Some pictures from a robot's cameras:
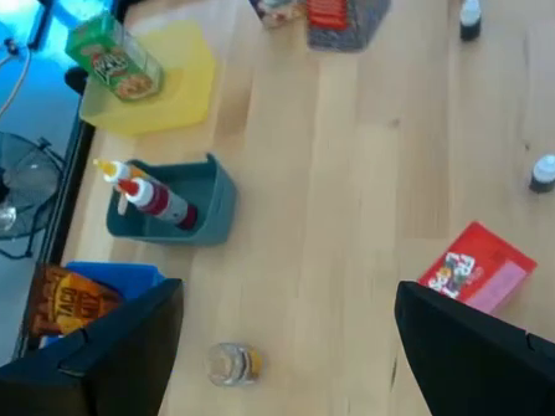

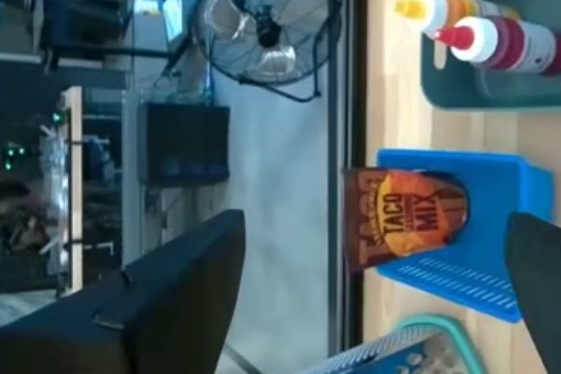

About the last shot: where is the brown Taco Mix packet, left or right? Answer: Right.
